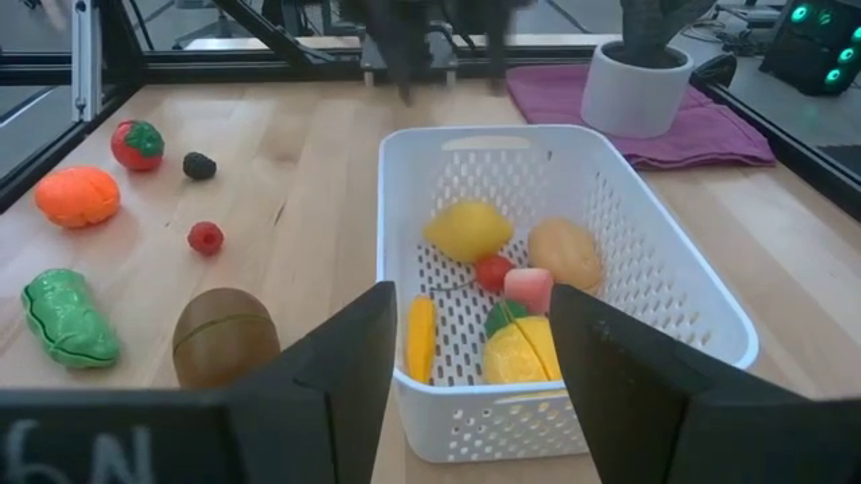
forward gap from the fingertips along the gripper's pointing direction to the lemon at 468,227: 18.5 cm
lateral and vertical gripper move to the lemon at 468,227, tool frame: right: 1.6 cm and down: 4.2 cm
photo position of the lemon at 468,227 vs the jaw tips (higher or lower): higher
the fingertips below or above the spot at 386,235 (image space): below
